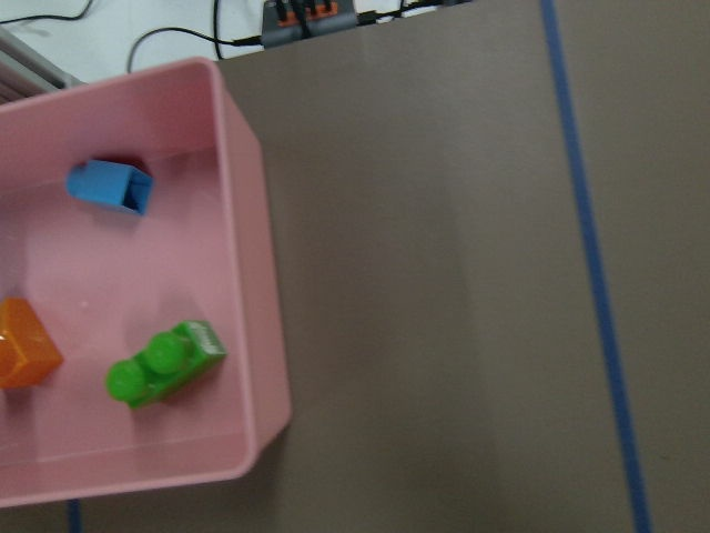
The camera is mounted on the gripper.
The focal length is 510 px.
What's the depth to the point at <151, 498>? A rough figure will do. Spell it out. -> thirty-seven centimetres
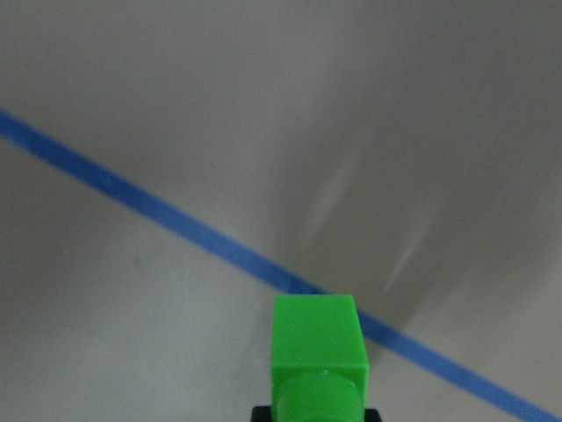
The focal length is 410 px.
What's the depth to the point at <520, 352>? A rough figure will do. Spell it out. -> nineteen centimetres
